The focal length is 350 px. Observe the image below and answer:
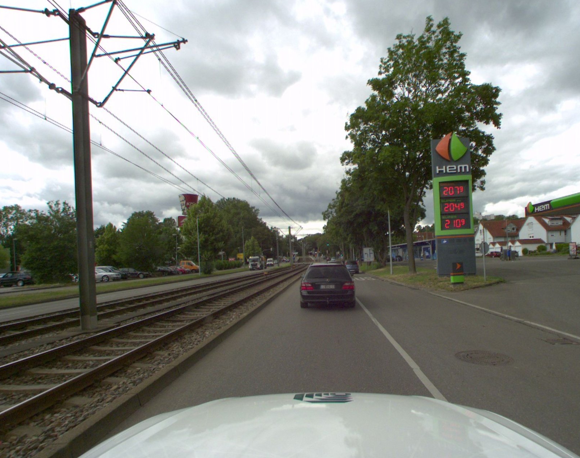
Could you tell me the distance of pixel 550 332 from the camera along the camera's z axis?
6.45m

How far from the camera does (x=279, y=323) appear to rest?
28.4 feet

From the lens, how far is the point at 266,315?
9.89 metres

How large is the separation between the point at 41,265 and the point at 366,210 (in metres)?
30.0

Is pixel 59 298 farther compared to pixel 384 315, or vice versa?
pixel 59 298

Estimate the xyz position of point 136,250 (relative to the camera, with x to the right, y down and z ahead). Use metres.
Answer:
(-20.05, 2.93, 47.86)

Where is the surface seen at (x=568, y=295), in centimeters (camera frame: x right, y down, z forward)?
(897, 210, 1046)

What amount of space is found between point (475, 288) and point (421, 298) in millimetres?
3420

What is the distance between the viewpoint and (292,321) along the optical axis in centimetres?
874

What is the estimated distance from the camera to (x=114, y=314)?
11057 millimetres

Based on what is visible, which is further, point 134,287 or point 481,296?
point 134,287

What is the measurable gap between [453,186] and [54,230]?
33855 millimetres

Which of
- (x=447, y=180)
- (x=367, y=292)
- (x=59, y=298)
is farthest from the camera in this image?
(x=59, y=298)

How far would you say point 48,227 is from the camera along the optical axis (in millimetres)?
31708

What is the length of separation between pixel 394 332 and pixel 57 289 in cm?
2843

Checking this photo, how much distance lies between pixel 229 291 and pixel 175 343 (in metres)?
12.4

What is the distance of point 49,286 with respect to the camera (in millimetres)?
30945

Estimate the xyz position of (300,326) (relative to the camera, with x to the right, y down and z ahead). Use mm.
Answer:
(266, 2279, 8120)

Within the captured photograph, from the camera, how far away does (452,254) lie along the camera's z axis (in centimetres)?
1797

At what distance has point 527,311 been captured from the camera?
348 inches

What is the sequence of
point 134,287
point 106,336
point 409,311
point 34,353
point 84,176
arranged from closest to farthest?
point 34,353
point 106,336
point 84,176
point 409,311
point 134,287

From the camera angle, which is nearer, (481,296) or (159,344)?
(159,344)

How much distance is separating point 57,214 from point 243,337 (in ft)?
109
